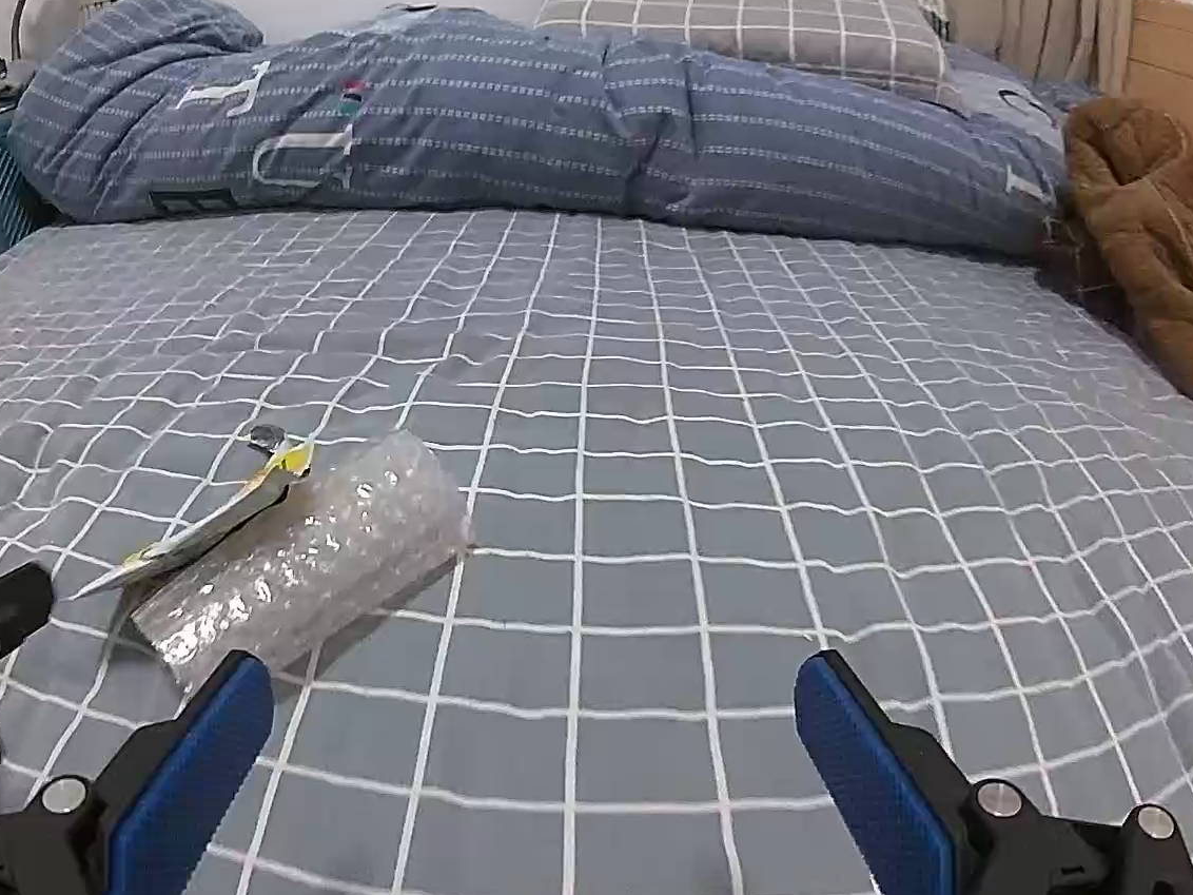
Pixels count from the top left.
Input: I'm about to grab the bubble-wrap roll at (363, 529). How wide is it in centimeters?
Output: 5.1 centimetres.
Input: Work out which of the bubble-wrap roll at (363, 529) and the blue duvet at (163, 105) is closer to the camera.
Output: The bubble-wrap roll.
